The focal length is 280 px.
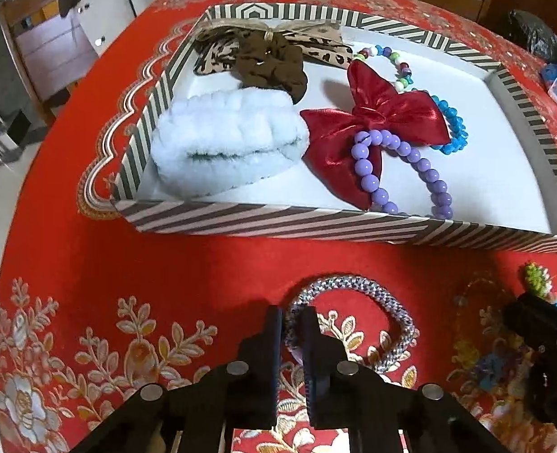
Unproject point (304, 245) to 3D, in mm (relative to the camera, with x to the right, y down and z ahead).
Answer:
(13, 10, 142)

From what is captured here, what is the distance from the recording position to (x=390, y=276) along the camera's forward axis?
13.6 cm

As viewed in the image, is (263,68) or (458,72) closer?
(263,68)

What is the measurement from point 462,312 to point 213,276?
0.140 m

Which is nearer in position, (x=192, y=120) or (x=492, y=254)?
(x=192, y=120)

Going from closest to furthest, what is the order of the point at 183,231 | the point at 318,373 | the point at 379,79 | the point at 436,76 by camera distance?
the point at 318,373 < the point at 183,231 < the point at 379,79 < the point at 436,76

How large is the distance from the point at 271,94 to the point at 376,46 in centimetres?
15.8

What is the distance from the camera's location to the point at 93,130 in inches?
7.03

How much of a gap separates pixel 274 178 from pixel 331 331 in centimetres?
8.8

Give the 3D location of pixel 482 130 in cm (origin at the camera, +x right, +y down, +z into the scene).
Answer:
(18.1, -9.2, 19.0)

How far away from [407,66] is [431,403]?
0.858 ft

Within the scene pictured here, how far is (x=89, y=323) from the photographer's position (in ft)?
0.394

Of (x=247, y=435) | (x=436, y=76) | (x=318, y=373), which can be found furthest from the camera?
(x=436, y=76)

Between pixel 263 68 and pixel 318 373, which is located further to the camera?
pixel 263 68

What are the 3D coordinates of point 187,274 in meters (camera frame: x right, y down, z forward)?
(-0.046, 0.023, 0.134)

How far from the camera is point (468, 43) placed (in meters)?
0.294

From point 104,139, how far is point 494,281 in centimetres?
29.0

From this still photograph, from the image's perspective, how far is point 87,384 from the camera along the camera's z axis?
0.106 meters

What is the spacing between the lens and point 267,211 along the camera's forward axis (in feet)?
0.366

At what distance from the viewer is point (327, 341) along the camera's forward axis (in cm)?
9.3

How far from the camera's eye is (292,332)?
0.394 feet

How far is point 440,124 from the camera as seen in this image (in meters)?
0.158

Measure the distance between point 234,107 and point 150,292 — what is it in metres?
0.104
